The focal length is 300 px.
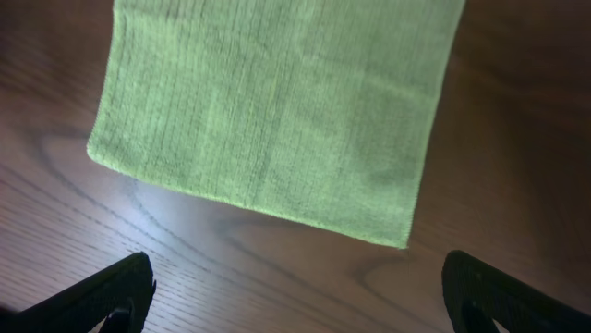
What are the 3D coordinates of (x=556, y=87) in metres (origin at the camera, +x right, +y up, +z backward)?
(0.257, 0.076, -0.289)

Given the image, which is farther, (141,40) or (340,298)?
(340,298)

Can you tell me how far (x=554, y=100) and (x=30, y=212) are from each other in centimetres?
51.4

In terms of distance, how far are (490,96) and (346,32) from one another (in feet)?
0.500

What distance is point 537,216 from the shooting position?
11.68 inches

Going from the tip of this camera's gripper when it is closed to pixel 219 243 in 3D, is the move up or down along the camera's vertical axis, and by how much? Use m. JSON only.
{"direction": "down", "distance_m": 0.040}

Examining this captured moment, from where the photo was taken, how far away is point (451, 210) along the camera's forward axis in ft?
0.962

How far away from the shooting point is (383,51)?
27.9cm

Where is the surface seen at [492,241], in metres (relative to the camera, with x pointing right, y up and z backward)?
(0.200, -0.076, -0.297)

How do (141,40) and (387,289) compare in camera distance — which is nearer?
(141,40)

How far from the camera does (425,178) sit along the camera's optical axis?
0.953 ft

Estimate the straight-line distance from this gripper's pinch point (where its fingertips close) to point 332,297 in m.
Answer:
0.225

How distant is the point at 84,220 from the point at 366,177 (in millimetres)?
271

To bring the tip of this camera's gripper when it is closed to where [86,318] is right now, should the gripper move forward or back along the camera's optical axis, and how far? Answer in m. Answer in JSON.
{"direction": "back", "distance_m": 0.028}

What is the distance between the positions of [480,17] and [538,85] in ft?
0.288

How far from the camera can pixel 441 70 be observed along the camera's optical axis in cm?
28.3

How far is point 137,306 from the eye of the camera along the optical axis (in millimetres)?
87

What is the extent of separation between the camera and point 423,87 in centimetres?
28.3

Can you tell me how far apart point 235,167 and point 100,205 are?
0.134 meters

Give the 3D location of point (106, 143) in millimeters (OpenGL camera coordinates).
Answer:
(-170, 20, -272)

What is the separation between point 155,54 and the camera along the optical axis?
0.893 ft

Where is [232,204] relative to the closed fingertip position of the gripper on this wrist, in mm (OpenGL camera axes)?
(-57, -3, -189)

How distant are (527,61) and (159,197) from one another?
1.235ft

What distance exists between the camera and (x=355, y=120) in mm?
282
